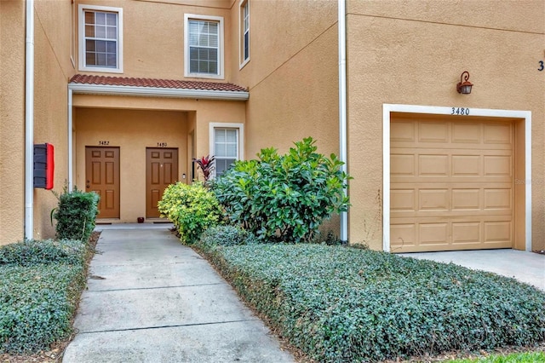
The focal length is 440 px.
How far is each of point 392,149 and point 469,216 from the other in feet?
6.27

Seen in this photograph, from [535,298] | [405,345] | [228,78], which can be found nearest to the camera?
[405,345]

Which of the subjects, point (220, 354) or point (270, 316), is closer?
point (220, 354)

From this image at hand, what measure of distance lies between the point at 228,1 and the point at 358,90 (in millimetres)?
7912

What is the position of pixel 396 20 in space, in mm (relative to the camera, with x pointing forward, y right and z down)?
(7293, 2049, -2654)

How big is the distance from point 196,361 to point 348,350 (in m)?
1.17

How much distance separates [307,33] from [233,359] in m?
6.65

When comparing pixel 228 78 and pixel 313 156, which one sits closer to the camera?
pixel 313 156

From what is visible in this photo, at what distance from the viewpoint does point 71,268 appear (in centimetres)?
495

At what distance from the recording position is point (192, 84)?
12.0 metres

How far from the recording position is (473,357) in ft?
11.2

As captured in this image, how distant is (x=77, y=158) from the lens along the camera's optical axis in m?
12.4

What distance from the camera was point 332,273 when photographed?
14.6ft

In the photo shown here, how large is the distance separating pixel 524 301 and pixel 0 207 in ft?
21.0

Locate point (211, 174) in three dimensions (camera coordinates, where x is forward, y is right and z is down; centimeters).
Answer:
(1151, -159, -19)

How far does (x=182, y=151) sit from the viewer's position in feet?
43.8

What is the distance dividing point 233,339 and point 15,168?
4304 mm

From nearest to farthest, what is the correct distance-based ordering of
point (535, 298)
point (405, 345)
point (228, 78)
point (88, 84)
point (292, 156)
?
point (405, 345) → point (535, 298) → point (292, 156) → point (88, 84) → point (228, 78)

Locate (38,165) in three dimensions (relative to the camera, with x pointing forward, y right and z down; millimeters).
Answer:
(6496, -3443, -232)

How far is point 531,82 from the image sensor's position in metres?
7.86

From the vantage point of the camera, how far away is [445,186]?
25.4ft

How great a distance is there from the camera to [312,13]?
8.32 metres

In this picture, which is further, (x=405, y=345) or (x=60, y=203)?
(x=60, y=203)
